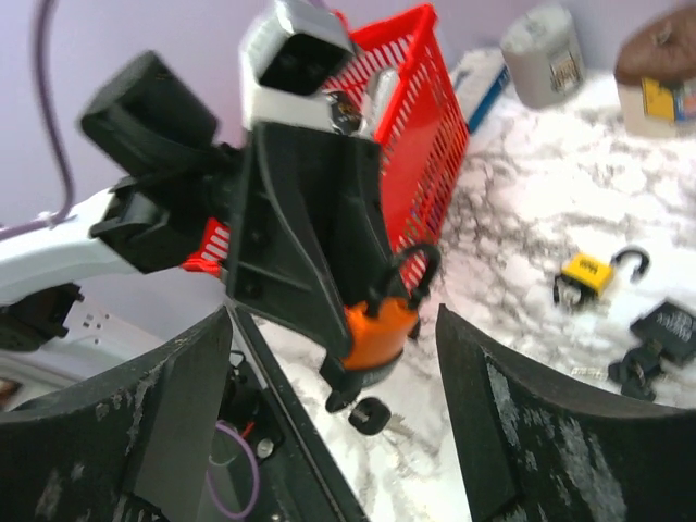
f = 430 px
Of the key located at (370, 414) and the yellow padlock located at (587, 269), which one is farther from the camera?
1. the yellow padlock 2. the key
1
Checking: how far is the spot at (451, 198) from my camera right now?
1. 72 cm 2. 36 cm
1
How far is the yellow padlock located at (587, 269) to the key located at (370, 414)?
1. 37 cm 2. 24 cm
1
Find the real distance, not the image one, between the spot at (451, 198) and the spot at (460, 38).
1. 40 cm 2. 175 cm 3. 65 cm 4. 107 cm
1
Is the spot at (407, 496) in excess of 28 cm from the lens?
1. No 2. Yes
2
